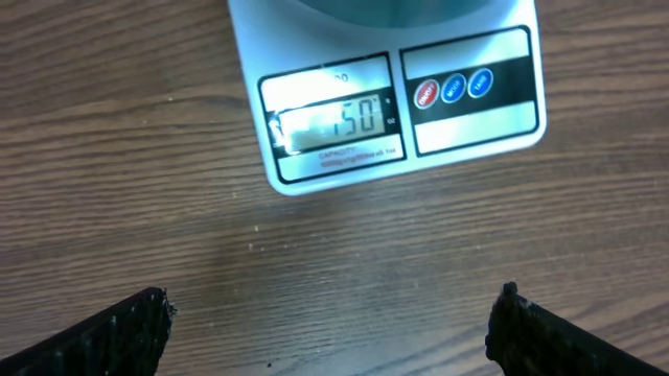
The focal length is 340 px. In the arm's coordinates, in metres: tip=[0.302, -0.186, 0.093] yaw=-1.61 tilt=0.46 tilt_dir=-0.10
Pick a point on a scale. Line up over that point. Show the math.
Scale: pixel (395, 83)
Spot straight below the gripper: (328, 247)
Offset right in the image ≈ 0.034 m
Offset up in the image ≈ 0.088 m
Image right, in the arm's axes = (cos(yaw), sin(yaw)) = (cos(-1.61), sin(-1.61)) = (-0.039, -0.999)
Image up, in the arm's axes = (-sin(yaw), cos(yaw)) = (0.999, -0.039)
Move = offset right · image right + offset up · image up = 0.034 · (-0.039, -0.999) + 0.088 · (0.999, -0.039) = (0.087, -0.037) m
Target = tip + move = (0.302, -0.186) + (0.087, -0.037) = (0.389, -0.223) m
Length of the move = √(0.087² + (-0.037)²) = 0.095 m
Lined up before moving (within 0.02 m)? 0.095 ≥ 0.02, so no
